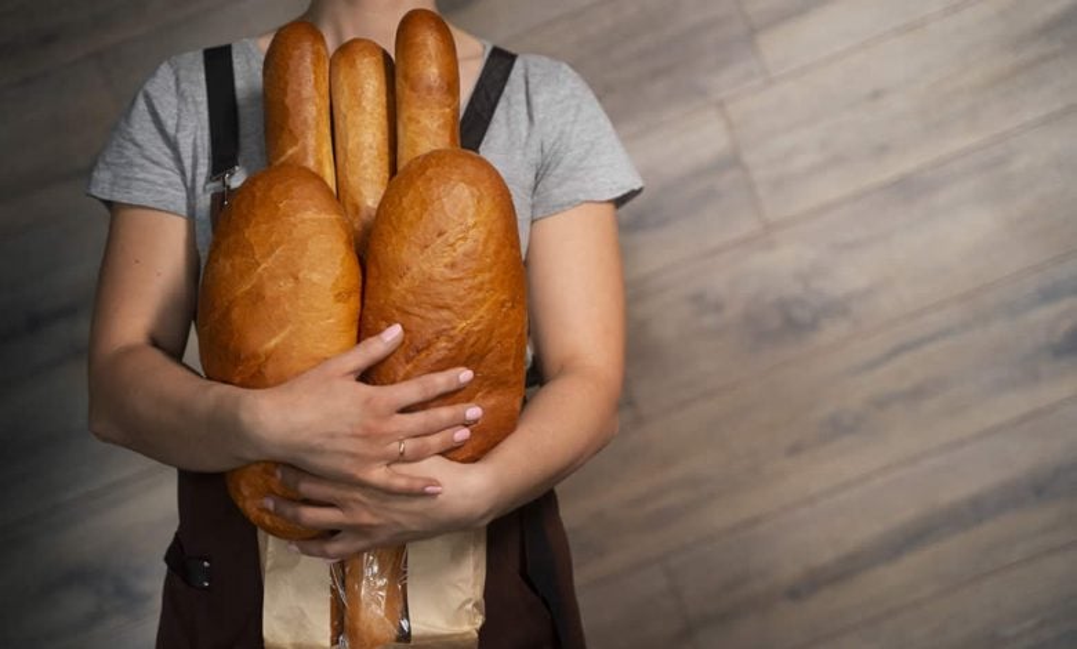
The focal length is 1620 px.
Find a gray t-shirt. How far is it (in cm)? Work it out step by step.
Pixel: (518, 142)
Edge pixels: (108, 142), (622, 147)
Span in pixels = √((622 - 108)² + (147 - 142)²) = 514 px
Actual span ≈ 45.0 cm
Distance from the camera = focal length × actual span / span in pixels = 1620 × 45.0 / 514 = 141.8 cm
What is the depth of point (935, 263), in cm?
199.9
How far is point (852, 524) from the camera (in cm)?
201.0
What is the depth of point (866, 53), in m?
2.00
